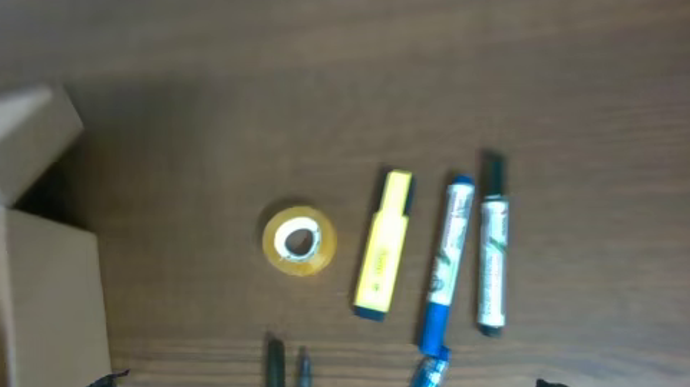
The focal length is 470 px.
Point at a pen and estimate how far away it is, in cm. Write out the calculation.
Position in the image: (462, 185)
Edges: (430, 354), (463, 176)
Apparent size = sqrt((463 - 430)^2 + (354 - 176)^2) = 181 px
True size: about 13.7 cm
Distance from the camera = focal length * true size / apparent size = 470 * 13.7 / 181 = 35.6 cm
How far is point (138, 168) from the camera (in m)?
0.415
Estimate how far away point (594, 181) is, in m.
0.359
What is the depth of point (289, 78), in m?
0.409
